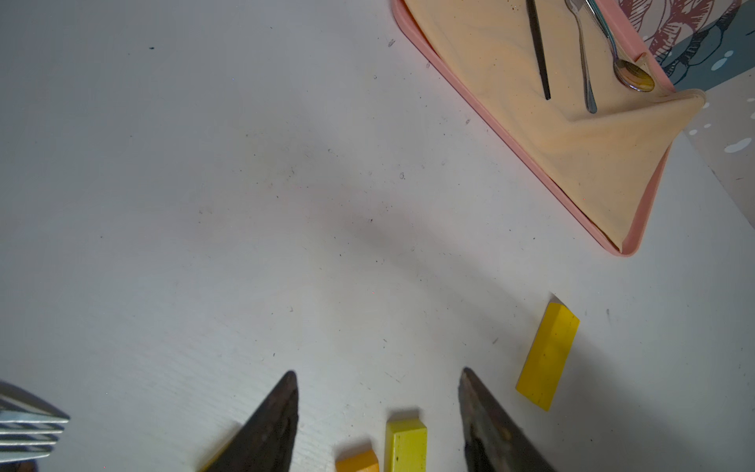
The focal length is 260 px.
1. How far laterally do the gripper fingers have to travel to be aligned with the yellow block located at (546, 359)? Roughly is fine.
Right by 0.16 m
2. Find the gripper displacement, left-right and up-down in the camera view, that aligns it with the silver spoon located at (591, 105). Roughly is fine.
Right by 0.26 m, then up by 0.07 m
